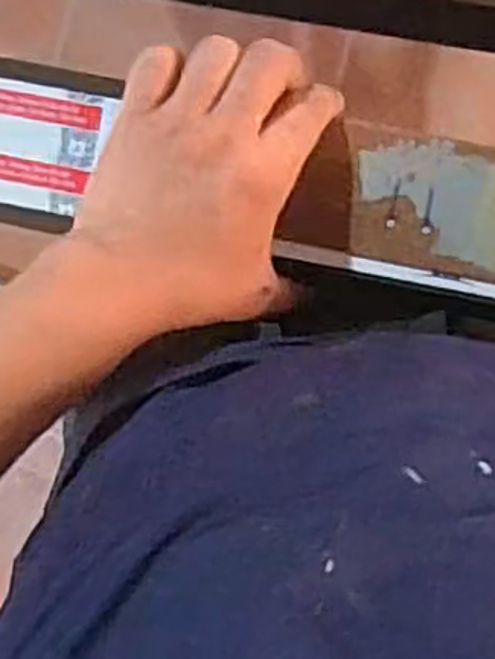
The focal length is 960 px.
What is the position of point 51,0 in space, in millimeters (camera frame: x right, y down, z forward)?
(-298, -499, 1407)

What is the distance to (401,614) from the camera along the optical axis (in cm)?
26.4

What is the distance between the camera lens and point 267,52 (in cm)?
45.4

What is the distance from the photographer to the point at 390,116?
1.33m

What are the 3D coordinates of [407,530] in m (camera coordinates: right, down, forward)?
(0.046, 0.057, 0.284)

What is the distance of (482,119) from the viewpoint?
1.31 meters

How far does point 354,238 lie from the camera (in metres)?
0.51

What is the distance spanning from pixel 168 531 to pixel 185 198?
176 millimetres

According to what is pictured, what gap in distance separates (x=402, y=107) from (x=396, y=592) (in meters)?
1.14

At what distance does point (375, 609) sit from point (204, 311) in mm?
227

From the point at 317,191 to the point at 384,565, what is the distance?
0.26 meters

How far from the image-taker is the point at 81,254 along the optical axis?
442 millimetres

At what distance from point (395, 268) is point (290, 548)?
0.831 ft

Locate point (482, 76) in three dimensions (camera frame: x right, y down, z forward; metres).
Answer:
(0.322, -0.347, 1.290)

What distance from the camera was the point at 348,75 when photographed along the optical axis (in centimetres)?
132.3

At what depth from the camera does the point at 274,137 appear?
1.485ft

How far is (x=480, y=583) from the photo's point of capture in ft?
0.88
